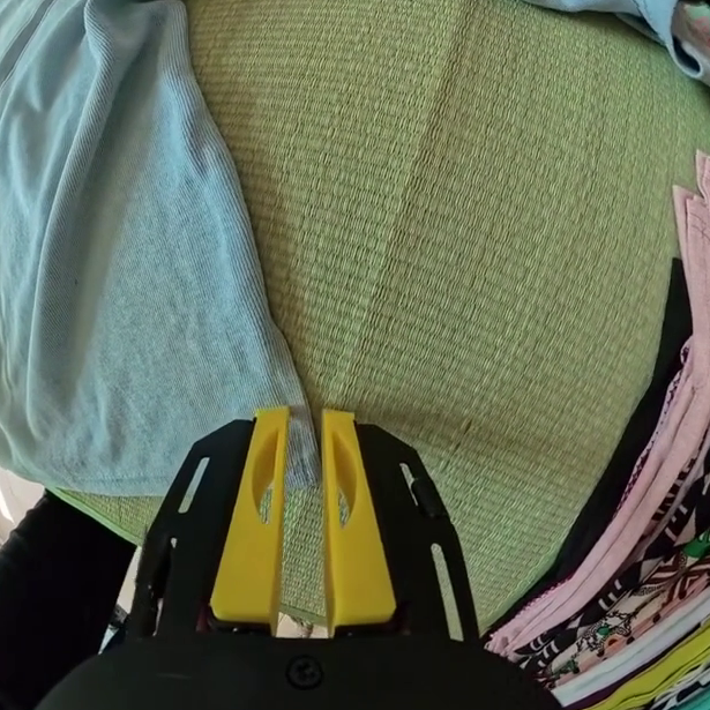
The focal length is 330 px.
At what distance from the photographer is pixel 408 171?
0.148 m

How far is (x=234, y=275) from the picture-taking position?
0.159m

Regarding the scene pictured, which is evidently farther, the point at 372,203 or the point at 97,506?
the point at 97,506

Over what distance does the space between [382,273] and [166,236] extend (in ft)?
0.399

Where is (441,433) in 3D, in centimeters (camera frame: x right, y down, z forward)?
(4.9, 4.2, 17.7)

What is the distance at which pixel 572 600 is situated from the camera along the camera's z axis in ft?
0.530

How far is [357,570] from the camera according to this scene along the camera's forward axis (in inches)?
2.35

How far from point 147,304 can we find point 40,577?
0.332 m

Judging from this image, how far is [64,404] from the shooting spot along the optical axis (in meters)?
0.189

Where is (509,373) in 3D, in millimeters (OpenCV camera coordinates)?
(83, 7, 166)

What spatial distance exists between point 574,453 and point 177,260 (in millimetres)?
260

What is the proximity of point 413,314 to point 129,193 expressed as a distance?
179 millimetres

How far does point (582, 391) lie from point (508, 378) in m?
0.049

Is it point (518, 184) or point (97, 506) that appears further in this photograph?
point (97, 506)

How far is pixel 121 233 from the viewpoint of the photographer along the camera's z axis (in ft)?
0.533

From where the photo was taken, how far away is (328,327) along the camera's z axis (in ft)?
0.558

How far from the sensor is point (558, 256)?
0.492ft

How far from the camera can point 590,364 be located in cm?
16.1

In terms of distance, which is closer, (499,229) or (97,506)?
(499,229)

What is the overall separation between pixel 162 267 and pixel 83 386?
114 millimetres

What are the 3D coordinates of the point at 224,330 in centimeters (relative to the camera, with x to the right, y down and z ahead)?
(-7.0, -1.5, 16.8)
